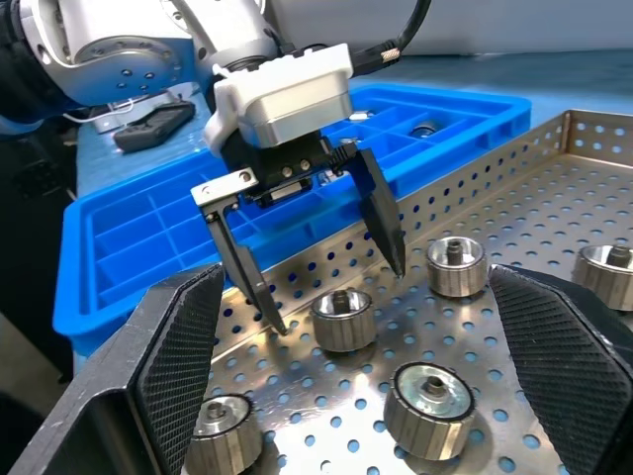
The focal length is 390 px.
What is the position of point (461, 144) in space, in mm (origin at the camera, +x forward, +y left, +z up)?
(272, -105, 69)

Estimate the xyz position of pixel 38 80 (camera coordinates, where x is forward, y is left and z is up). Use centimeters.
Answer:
(21.2, 15.4, 9.0)

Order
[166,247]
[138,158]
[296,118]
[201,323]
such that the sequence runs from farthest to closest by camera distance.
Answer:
[138,158], [166,247], [296,118], [201,323]

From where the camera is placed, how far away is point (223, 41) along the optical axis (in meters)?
0.192

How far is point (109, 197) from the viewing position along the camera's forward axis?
0.366 meters

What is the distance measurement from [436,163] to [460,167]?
2.0cm

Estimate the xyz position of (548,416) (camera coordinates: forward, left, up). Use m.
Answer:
(0.077, -0.047, -0.035)

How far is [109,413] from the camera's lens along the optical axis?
53mm

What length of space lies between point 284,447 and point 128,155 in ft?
2.153

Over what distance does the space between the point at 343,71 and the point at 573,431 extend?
13.6 centimetres

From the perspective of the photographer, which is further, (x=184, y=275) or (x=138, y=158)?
(x=138, y=158)

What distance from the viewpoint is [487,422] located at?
16.0 cm

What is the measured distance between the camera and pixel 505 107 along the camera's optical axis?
314 mm

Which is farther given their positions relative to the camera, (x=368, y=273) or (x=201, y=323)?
(x=368, y=273)

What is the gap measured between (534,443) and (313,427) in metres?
0.090

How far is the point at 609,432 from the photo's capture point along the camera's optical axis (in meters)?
0.061

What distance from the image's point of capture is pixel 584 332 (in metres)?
0.066

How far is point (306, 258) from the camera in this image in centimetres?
23.5

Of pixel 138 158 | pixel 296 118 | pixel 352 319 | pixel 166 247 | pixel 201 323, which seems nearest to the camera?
pixel 201 323

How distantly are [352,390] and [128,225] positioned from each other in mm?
249

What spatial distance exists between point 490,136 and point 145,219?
0.952 ft

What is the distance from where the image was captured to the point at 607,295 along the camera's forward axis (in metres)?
0.186
